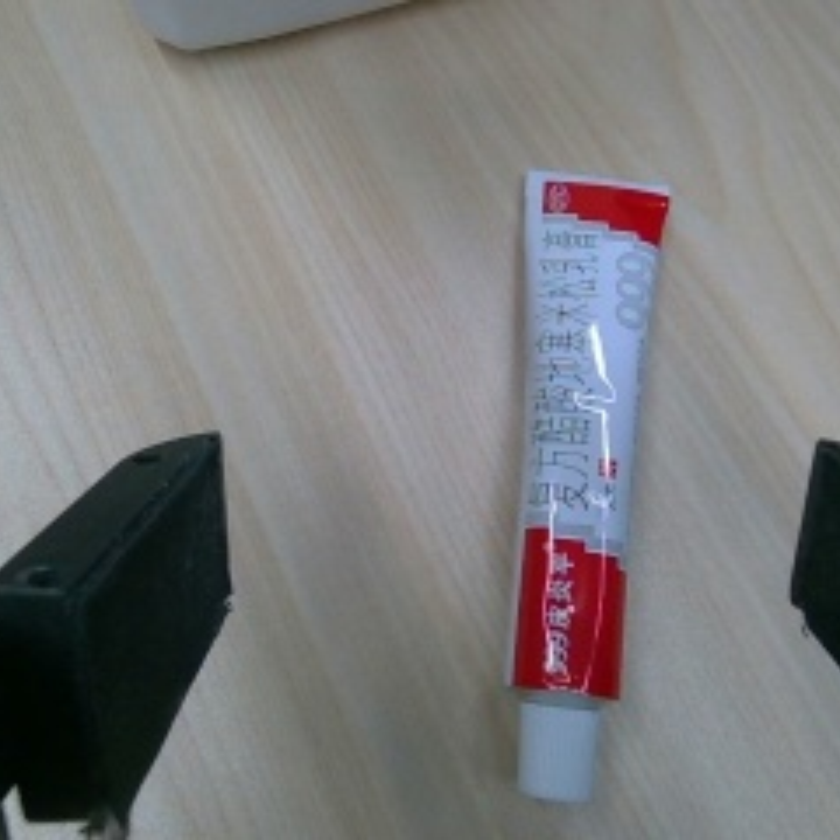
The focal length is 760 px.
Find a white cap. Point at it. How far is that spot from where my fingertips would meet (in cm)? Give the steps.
Where the fingertips would meet: pixel (496, 464), depth ≈ 11.2 cm
White cap: pixel (554, 757), depth ≈ 13.5 cm
Forward = object depth - fingertip depth = 13.5 - 11.2 = 2.3 cm
Right of the fingertips ≈ 1.2 cm
Down from the fingertips ≈ 5.4 cm
Total distance = √(forward² + right² + down²) = √(2.3² + 1.2² + 5.4²) = 6.0 cm
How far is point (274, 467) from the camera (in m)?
0.16
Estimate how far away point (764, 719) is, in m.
0.16
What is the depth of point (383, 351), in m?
0.17
